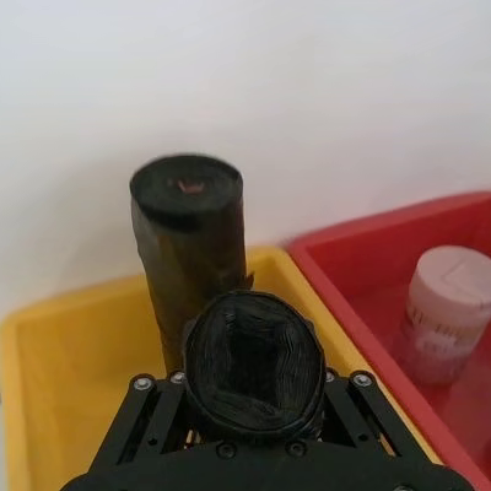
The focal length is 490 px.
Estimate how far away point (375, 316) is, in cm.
37.0
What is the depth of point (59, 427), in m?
0.296
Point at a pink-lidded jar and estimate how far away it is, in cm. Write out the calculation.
Location: (458, 285)
Edges: (407, 299), (482, 333)
Span in the image = √((482 − 407)² + (333 − 299)²) = 82 px
Real span ≈ 4.7 cm
Distance from the camera = focal length × real span ÷ span in the image = 490 × 4.7 ÷ 82 = 28.1 cm
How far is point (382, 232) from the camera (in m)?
0.346
